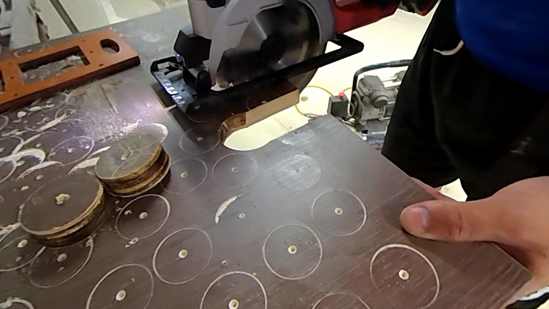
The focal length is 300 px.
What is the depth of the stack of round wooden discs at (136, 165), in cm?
21.9
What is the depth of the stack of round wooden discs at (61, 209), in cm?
19.8
